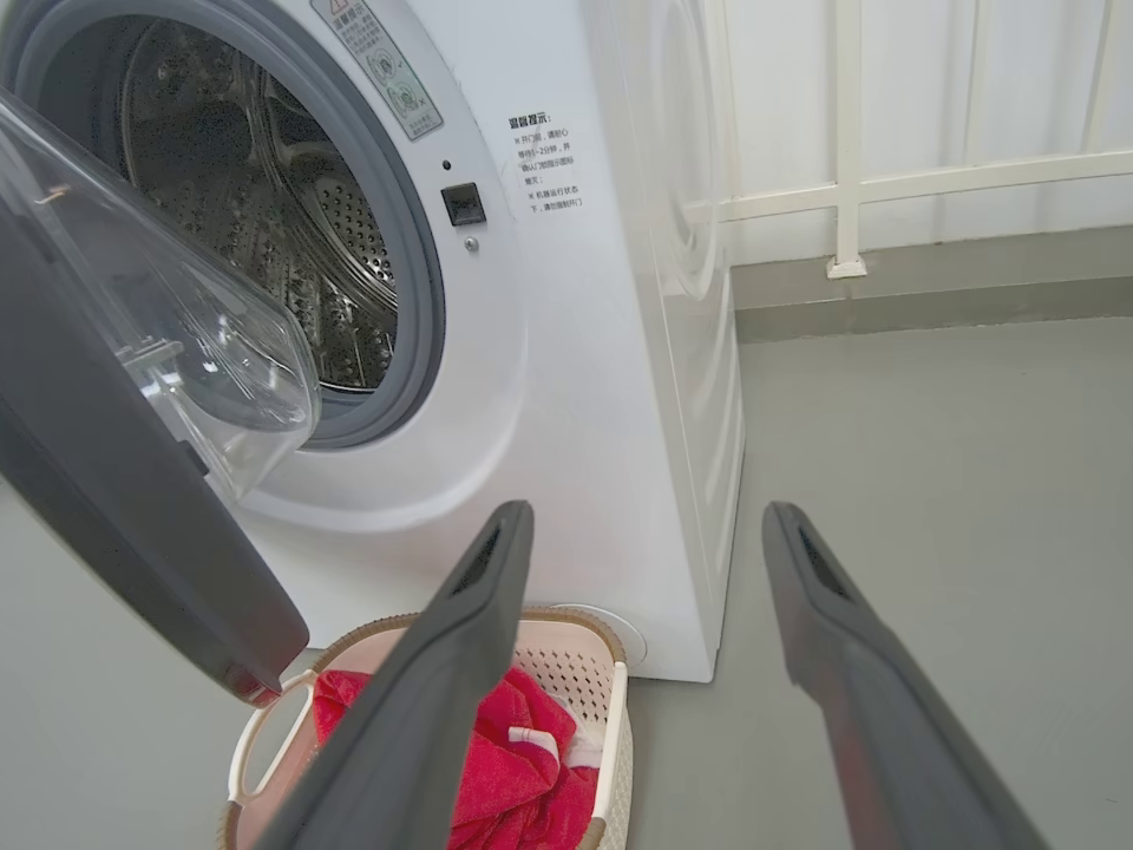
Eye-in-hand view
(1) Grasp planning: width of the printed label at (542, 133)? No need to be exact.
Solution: About 3cm.
